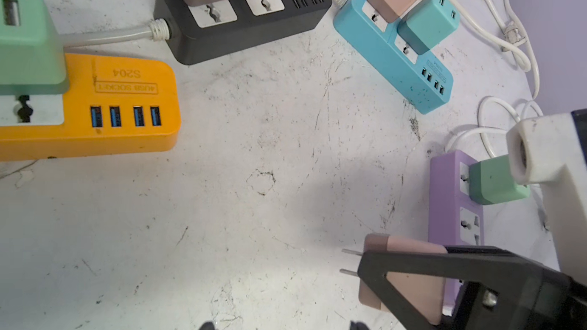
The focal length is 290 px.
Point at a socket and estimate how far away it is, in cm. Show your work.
Location: (417, 75)
Endpoints: (347, 1), (443, 104)
Span in pixels = √((443 - 347)² + (104 - 1)²) = 141 px
True span ≈ 15.5 cm
Distance = focal length × true span / span in pixels = 290 × 15.5 / 141 = 31.9 cm
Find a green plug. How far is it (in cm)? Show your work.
Location: (494, 188)
Endpoints: (492, 158), (501, 202)
Span in pixels = √((501 - 492)² + (202 - 158)²) = 45 px
True span ≈ 4.4 cm
Distance = focal length × true span / span in pixels = 290 × 4.4 / 45 = 28.4 cm
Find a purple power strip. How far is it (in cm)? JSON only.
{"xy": [448, 198], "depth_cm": 30.9}
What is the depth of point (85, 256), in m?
0.17
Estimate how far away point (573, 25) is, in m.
0.53
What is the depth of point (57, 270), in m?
0.17
